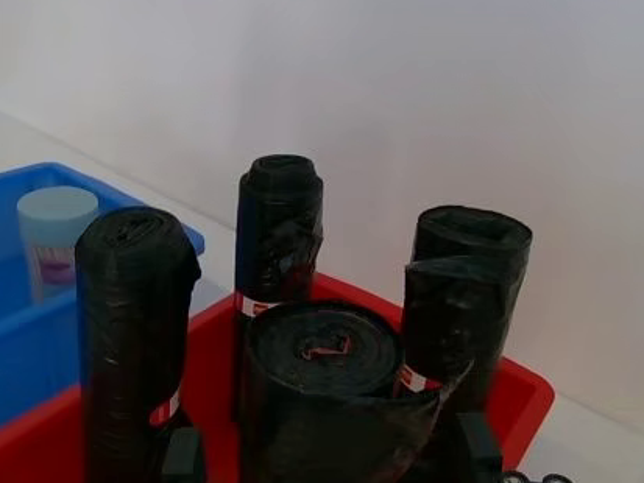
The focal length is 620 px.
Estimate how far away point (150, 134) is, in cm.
59.3
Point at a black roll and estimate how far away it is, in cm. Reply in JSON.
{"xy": [329, 438], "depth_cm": 16.1}
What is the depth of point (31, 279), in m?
0.409
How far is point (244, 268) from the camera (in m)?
0.302
